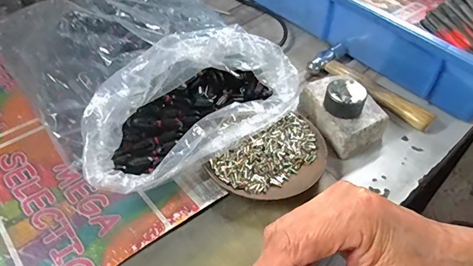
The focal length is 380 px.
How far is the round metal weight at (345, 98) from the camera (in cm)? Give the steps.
Edges: (323, 98), (366, 98)
Actual size ≈ 4.2 cm
Size in the image = 366 − 323 = 43 px
Depth = focal length × actual size / size in the image = 380 × 4.2 / 43 = 37.1 cm
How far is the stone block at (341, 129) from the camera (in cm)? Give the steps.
Edges: (314, 80), (370, 145)
Actual size ≈ 8.8 cm
Size in the image = √((370 − 314)² + (145 − 80)²) = 86 px
Depth = focal length × actual size / size in the image = 380 × 8.8 / 86 = 38.9 cm
